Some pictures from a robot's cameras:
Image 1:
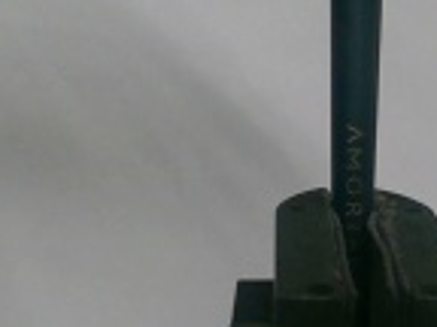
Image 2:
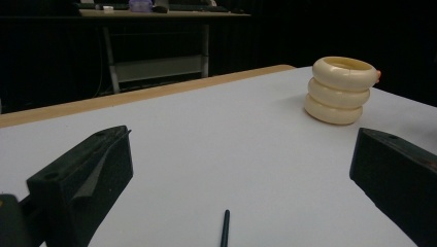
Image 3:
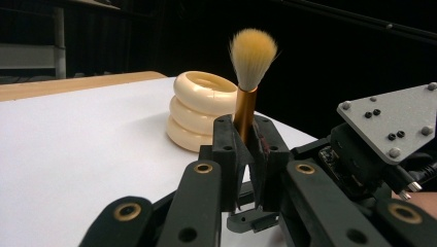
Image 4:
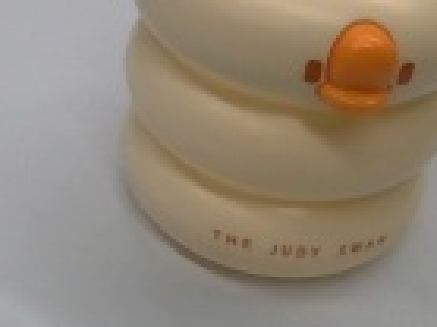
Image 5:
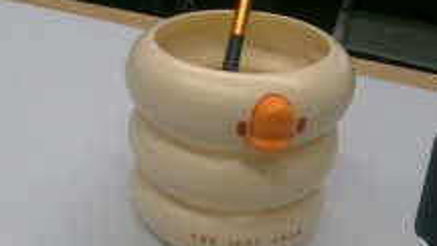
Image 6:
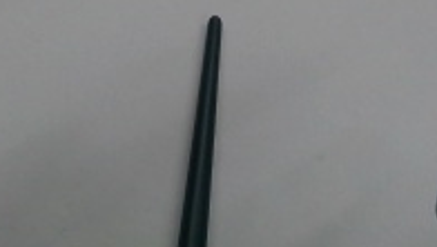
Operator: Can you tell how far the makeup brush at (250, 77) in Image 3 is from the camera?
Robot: 90 mm
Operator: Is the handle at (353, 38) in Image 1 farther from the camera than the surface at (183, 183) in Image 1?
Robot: No
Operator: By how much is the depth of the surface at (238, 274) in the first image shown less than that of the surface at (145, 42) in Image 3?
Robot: 1066 mm
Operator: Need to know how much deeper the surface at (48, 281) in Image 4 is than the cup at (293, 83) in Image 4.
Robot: 45 mm
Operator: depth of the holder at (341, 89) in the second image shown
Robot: 358 mm
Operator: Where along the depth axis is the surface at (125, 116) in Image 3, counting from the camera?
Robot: 366 mm
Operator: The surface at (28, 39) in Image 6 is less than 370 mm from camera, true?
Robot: Yes
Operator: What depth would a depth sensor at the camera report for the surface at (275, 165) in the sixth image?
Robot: 153 mm
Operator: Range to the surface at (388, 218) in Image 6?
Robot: 150 mm
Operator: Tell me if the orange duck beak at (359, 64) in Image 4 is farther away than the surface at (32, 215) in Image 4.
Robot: No
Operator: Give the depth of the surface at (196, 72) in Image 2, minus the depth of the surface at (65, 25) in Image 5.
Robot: 1440 mm
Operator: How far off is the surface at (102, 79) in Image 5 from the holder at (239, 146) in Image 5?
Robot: 240 mm
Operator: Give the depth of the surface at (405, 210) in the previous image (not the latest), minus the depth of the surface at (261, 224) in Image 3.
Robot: 96 mm
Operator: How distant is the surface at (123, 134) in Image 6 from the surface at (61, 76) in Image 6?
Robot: 30 mm
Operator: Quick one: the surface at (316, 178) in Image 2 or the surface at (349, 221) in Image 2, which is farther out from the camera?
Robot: The surface at (316, 178) in Image 2
